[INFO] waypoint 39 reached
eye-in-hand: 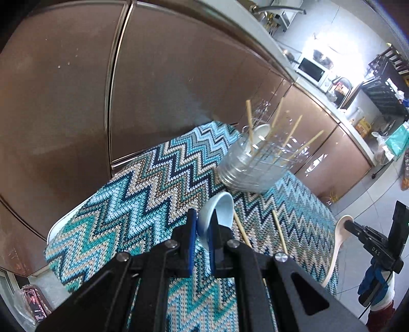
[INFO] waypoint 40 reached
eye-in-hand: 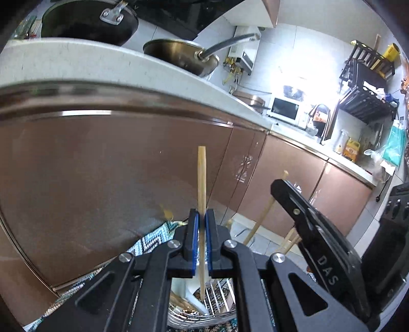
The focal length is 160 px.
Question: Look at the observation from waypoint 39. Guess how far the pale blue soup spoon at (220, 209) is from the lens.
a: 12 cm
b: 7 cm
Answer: a

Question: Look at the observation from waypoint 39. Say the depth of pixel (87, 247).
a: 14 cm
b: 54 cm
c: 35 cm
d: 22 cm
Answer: a

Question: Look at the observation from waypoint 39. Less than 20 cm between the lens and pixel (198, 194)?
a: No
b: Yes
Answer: a

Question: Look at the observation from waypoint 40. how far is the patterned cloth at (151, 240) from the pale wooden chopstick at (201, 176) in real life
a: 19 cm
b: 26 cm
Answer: b

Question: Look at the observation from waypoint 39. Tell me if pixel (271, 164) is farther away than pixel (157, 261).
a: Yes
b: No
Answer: a

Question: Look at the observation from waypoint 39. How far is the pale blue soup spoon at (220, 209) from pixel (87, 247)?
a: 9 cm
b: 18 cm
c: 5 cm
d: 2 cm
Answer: b

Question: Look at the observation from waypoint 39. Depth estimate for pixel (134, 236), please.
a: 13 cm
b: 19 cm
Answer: b

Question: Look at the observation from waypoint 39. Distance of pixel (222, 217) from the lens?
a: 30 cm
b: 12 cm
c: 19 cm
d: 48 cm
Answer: b

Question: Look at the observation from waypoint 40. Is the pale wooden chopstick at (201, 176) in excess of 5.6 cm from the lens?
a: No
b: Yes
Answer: b

